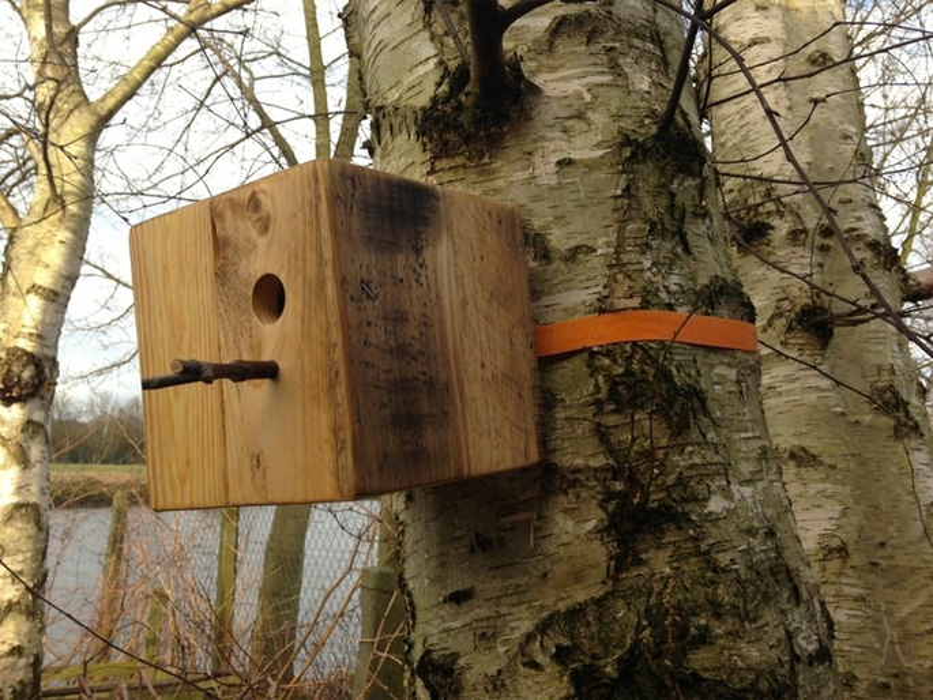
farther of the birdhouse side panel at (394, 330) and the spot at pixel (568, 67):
The spot at pixel (568, 67).
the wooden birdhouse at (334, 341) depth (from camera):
767 mm.
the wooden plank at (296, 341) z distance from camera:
787 mm.
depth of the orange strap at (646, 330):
866 mm.
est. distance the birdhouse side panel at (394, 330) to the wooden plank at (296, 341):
62 mm.
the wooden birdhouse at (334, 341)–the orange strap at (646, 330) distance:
225 mm.
